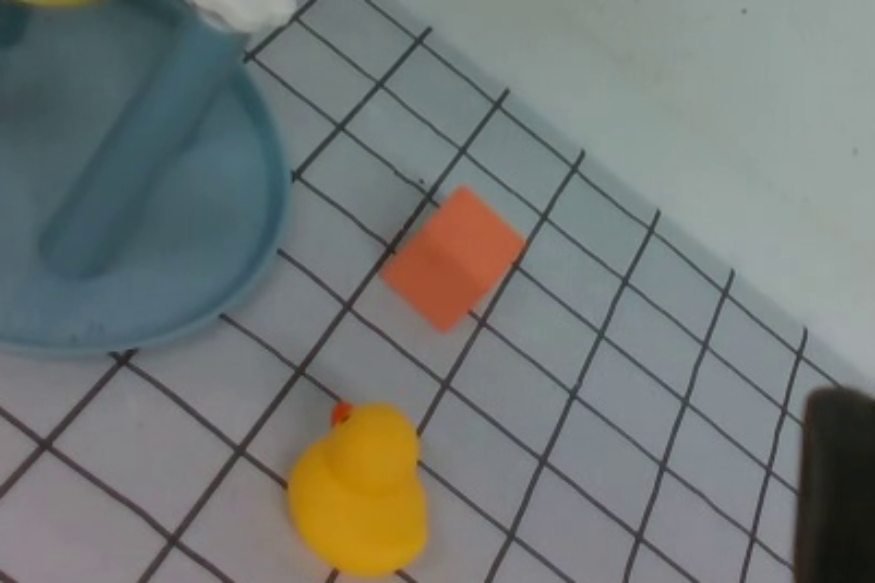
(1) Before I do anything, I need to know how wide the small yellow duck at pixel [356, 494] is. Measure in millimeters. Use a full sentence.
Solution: Side to side, the width of the small yellow duck at pixel [356, 494] is about 40 mm.
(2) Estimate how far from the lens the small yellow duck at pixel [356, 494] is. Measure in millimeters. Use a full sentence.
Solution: Relative to the camera, the small yellow duck at pixel [356, 494] sits at a depth of 387 mm.
